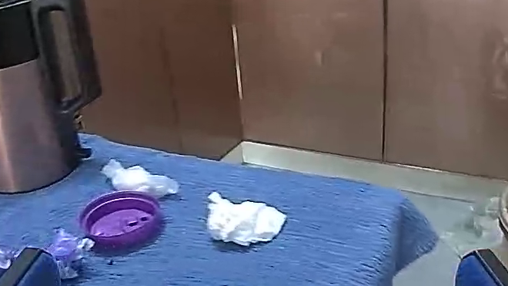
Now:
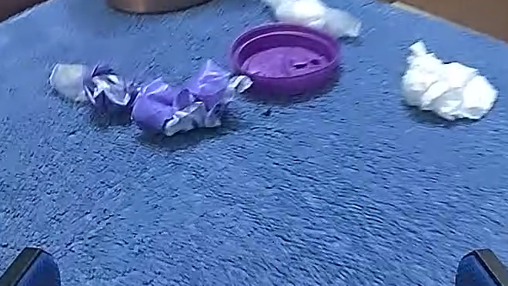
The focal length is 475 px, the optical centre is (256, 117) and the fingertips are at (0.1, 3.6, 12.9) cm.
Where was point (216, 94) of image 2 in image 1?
[69, 254]
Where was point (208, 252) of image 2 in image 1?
out of view
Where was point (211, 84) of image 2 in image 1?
[65, 247]
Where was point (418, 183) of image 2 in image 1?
out of view
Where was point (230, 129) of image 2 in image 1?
[85, 278]
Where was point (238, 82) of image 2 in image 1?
[84, 244]
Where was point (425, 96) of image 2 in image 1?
[223, 232]
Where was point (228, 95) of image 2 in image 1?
[78, 253]
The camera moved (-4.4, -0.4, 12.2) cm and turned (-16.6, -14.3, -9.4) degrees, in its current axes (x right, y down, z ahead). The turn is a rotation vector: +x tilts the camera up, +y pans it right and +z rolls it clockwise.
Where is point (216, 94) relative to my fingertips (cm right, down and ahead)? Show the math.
Same point in image 1: (69, 254)
Lens distortion: too large to triangulate
Estimated depth ~ 30.8 cm
Right of the camera = (x - centre x) * depth / focal length = (216 - 256) * 30.8 / 475 = -2.6 cm
Down from the camera = (y - centre y) * depth / focal length = (94 - 117) * 30.8 / 475 = -1.5 cm
Offset = (right, down, depth) - fingertips = (-2.6, -1.5, 30.8) - (0.1, 3.6, 12.9) = (-2.7, -5.1, 17.9) cm
Would the fingertips close on that exact spot? no
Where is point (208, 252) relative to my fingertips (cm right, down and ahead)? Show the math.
Same point in image 1: out of view, so can't triangulate
Estimated depth ~ 24.4 cm
Right of the camera ~ -2.5 cm
Down from the camera ~ 7.2 cm
Offset = (right, down, depth) - fingertips = (-2.5, 7.2, 24.4) - (0.1, 3.6, 12.9) = (-2.6, 3.6, 11.5) cm
Would the fingertips close on that exact spot? no
